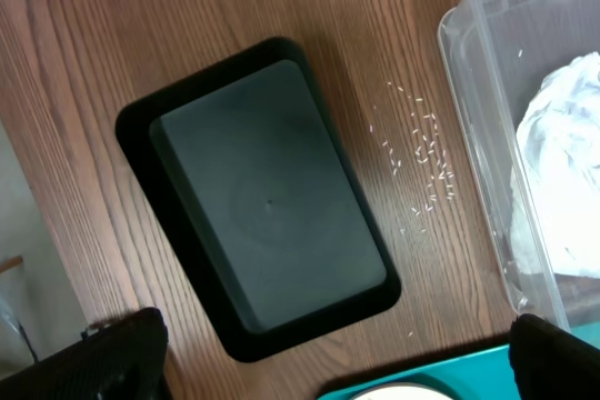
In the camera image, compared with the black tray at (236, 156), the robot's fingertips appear lower.
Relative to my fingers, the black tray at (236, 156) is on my left.
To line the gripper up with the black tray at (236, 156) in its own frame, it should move 0.106m left and 0.048m down.
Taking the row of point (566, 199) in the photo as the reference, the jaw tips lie below it.
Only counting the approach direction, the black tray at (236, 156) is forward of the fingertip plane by 0.278m.
